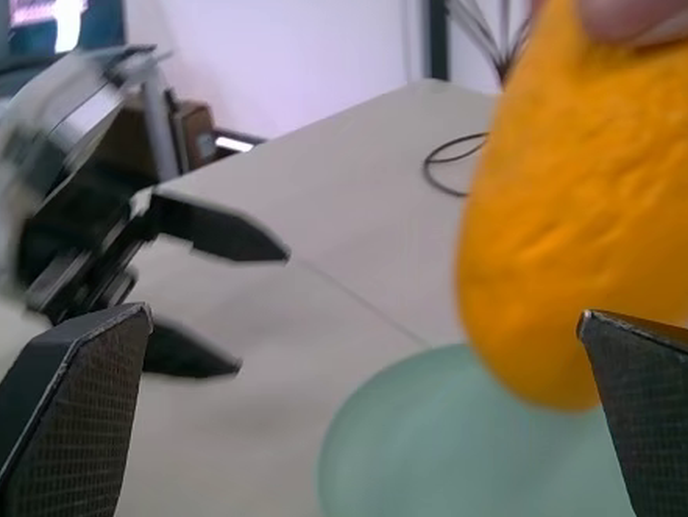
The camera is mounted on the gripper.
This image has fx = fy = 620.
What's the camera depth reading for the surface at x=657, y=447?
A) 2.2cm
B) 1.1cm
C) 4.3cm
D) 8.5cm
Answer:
D) 8.5cm
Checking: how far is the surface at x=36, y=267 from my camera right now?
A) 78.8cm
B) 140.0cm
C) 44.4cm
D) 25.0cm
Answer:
D) 25.0cm
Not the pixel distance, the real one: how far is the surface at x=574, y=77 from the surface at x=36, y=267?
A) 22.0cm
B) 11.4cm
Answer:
A) 22.0cm
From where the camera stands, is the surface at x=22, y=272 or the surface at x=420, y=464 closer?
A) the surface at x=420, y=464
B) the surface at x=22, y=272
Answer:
B) the surface at x=22, y=272
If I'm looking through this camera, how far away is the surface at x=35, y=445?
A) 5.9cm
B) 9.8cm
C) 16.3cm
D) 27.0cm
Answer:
A) 5.9cm
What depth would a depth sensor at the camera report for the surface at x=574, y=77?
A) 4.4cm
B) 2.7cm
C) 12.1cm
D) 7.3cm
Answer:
C) 12.1cm
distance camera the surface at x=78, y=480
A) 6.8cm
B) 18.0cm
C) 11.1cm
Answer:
A) 6.8cm
